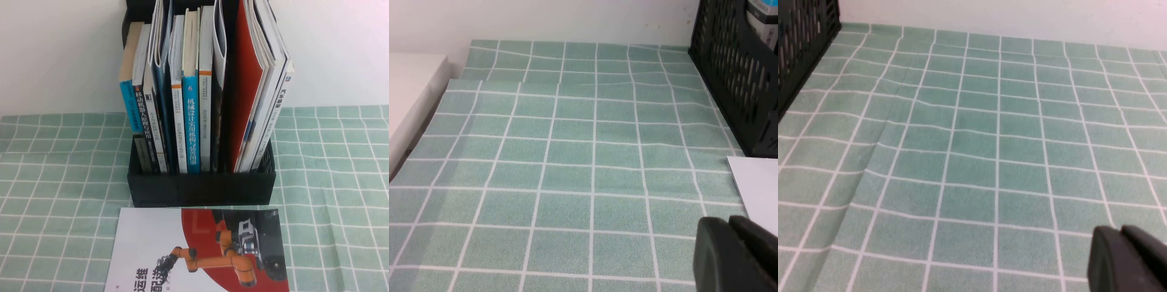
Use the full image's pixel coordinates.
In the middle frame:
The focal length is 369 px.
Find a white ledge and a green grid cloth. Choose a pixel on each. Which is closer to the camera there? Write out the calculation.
White ledge: pixel (407, 91), depth ≈ 44.4 cm
Green grid cloth: pixel (572, 152), depth ≈ 37.4 cm
Depths: 37.4 < 44.4
Closer: green grid cloth
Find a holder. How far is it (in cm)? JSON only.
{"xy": [729, 73], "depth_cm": 42.1}
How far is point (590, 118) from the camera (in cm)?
42.1
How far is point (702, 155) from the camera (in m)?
0.379
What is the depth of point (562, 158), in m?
0.368
